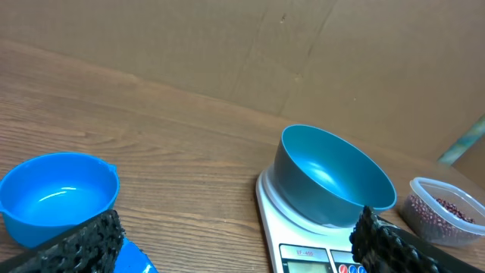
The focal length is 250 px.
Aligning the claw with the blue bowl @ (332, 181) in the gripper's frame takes 14.5 centimeters right and 16.9 centimeters down.
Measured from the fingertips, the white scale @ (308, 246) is 23.9 centimeters away.
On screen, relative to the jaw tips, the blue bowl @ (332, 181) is higher.
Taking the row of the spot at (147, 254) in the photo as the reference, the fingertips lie above it.
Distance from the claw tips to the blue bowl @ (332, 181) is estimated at 34.1 centimeters.
